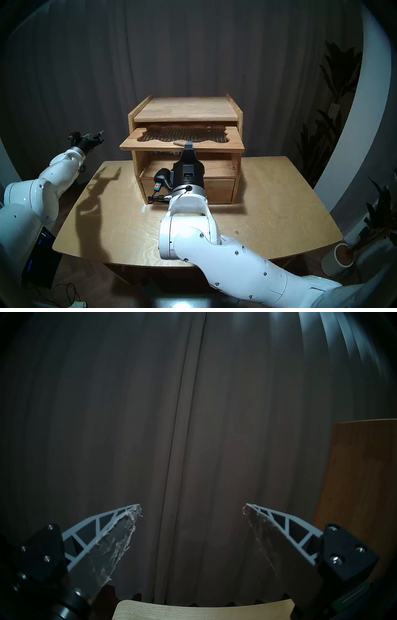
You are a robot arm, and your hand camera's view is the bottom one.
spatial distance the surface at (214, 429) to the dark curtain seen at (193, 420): 12 centimetres
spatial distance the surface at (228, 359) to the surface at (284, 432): 51 centimetres
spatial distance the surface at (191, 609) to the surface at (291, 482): 83 centimetres
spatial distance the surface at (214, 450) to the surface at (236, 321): 78 centimetres
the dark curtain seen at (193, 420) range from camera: 76 centimetres
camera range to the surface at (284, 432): 82 centimetres
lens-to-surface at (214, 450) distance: 79 centimetres
